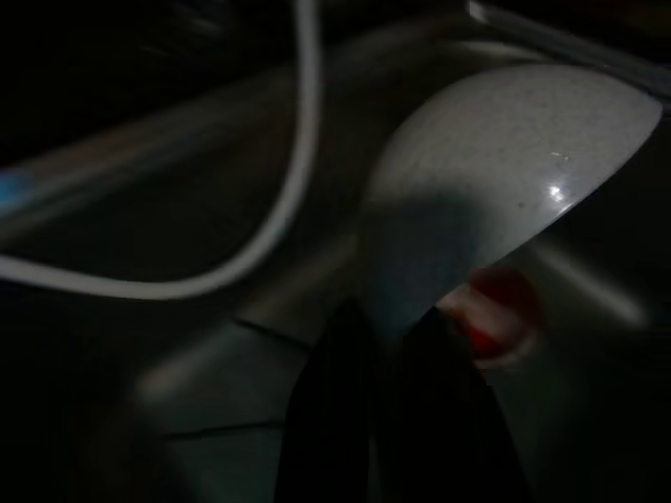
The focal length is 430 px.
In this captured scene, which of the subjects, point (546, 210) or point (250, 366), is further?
point (250, 366)

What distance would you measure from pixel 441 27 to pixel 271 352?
0.341m

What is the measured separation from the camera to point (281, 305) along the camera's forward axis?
40.4 cm

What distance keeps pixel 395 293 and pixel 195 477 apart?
1.040ft

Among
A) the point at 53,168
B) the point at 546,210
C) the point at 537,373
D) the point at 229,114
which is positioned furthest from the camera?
the point at 537,373

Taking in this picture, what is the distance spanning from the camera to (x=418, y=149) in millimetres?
78

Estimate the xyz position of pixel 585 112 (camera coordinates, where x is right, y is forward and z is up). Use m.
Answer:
(0.040, 0.070, 0.023)

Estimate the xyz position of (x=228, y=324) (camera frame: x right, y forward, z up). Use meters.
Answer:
(-0.100, 0.383, -0.065)

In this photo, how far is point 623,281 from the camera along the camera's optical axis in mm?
418

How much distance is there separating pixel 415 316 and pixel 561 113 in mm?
42

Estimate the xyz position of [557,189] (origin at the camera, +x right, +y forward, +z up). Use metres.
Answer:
(0.035, 0.068, 0.010)

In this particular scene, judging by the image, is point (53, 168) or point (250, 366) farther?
point (250, 366)

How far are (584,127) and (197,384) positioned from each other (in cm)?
35.8

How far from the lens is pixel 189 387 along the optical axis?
0.358 m

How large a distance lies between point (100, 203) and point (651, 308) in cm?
47.3

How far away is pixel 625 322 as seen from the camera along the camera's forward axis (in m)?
0.410

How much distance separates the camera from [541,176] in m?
0.069

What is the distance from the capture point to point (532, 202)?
69 millimetres

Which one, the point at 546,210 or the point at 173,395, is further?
the point at 173,395

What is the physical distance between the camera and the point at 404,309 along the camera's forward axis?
0.078m

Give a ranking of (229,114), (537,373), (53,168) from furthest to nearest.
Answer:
(537,373) > (229,114) > (53,168)

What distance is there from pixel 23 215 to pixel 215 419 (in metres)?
0.207

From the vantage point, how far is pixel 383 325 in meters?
0.081
